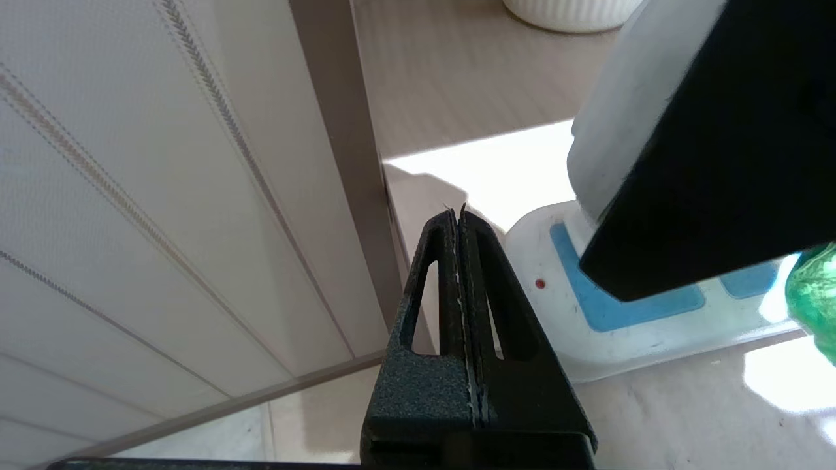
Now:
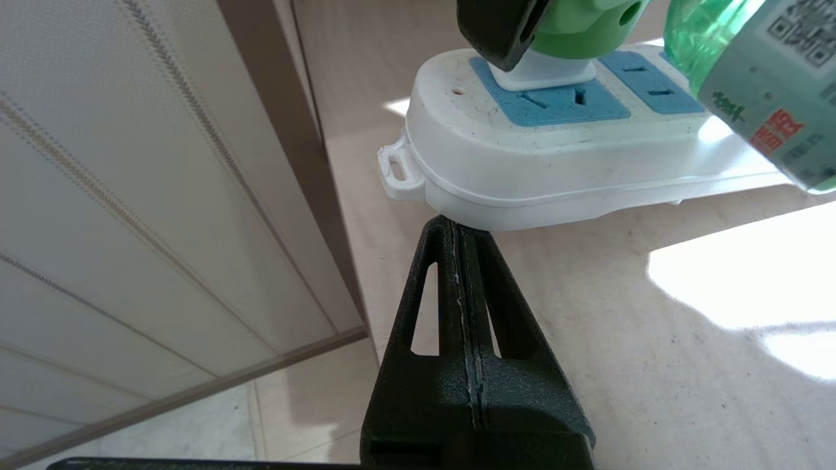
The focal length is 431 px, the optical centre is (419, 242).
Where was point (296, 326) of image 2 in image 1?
[315, 349]
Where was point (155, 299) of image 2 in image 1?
[177, 319]
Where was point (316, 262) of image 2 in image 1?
[340, 286]
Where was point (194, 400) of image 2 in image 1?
[206, 420]
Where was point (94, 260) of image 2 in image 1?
[120, 279]
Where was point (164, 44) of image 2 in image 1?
[210, 67]
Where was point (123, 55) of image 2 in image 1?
[168, 77]
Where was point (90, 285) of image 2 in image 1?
[114, 304]
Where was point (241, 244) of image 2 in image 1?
[268, 266]
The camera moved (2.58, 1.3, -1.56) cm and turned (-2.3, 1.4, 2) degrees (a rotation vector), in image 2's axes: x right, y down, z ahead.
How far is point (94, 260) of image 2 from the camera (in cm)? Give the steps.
In image 1: (120, 279)
Lens distortion: small
Corrected for the turn = (120, 279) rotated by (2.3, -1.4, -2) degrees = (106, 273)
Disparity in y = 273 − 260 = 13 px
Pixels from centre = 273 − 242 = 31 px
Depth = (focal length × move down − pixels from centre × move ahead) / disparity = (431 × 1.3 − 31 × (-1.56)) / 13 = (560.3 − (-48.36)) / 13 = 608.66 / 13 = 46.8 cm
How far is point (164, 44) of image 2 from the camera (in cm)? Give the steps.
In image 1: (210, 67)
Lens distortion: small
Corrected for the turn = (210, 67) rotated by (2.3, -1.4, -2) degrees = (187, 52)
Disparity in x = 187 − 164 = 23 px
Pixels from centre = 187 − 419 = -232 px
Depth = (focal length × move right − pixels from centre × move ahead) / disparity = (431 × 2.58 − (-232) × (-1.56)) / 23 = (1111.98 − 361.92) / 23 = 750.06 / 23 = 32.6 cm
